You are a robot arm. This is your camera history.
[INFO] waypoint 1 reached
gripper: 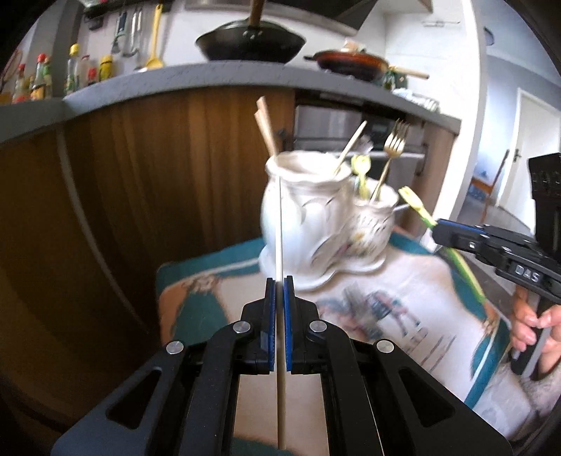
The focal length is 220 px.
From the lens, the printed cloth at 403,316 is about 9 in away.
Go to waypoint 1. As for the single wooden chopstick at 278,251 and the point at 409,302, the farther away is the point at 409,302.
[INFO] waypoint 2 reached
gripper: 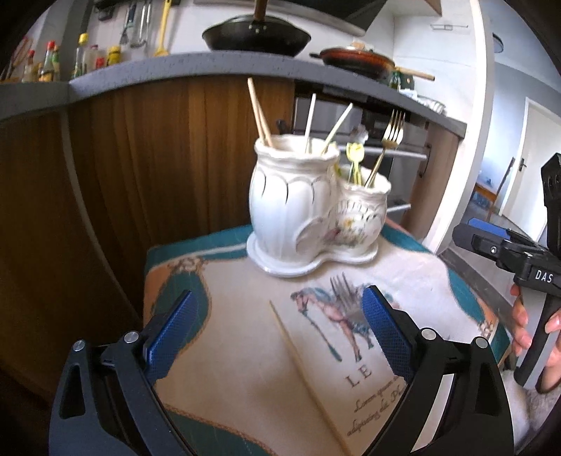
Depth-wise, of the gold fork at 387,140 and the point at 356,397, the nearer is the point at 356,397.
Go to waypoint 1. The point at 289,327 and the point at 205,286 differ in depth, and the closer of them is the point at 289,327.
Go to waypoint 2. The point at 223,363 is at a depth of 6 in.
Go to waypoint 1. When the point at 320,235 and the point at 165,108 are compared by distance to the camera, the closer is the point at 320,235.
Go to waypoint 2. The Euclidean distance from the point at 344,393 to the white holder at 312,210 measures 7 in.
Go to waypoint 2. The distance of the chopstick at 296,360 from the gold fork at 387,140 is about 12 in.
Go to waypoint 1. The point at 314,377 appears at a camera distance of 7 in.
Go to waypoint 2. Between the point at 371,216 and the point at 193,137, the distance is 13 in.
